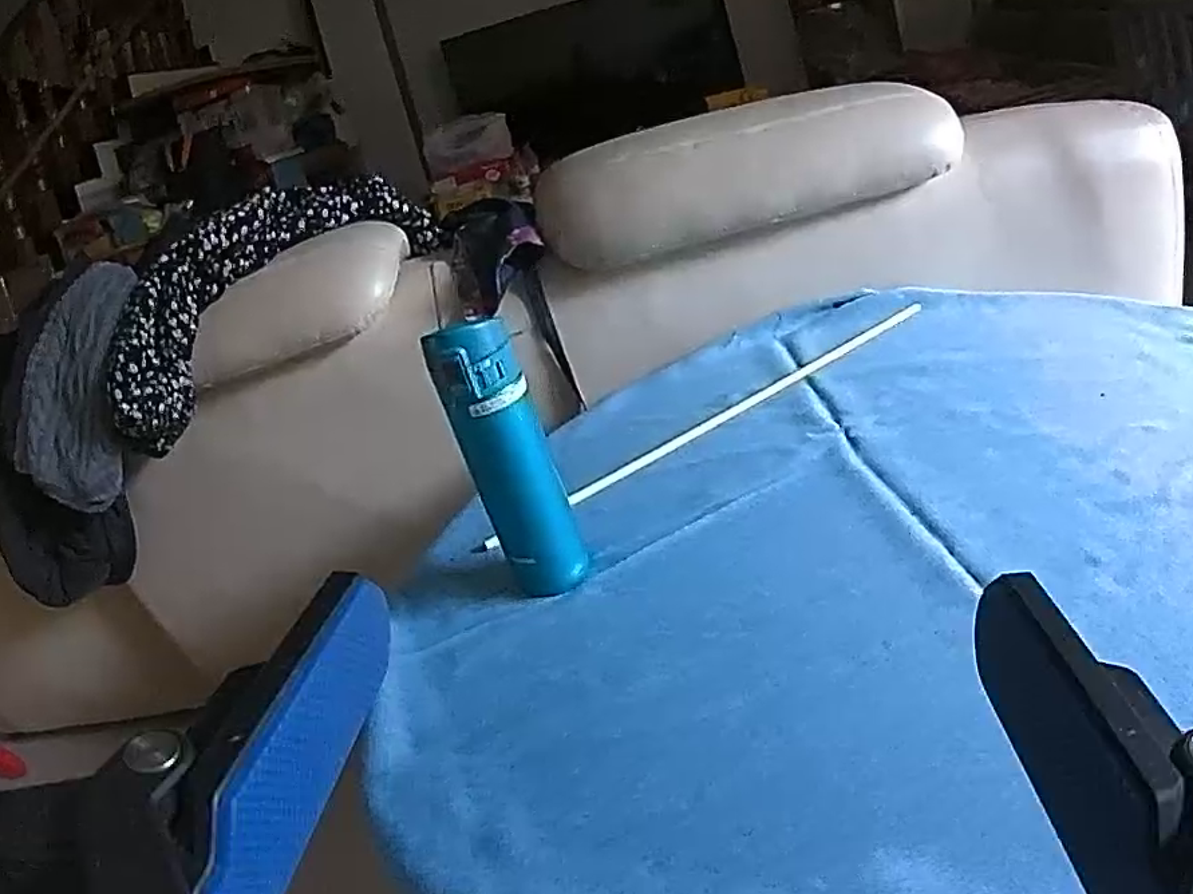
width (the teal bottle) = 6 centimetres
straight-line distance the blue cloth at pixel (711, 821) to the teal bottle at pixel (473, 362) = 34 centimetres
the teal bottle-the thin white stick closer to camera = the teal bottle
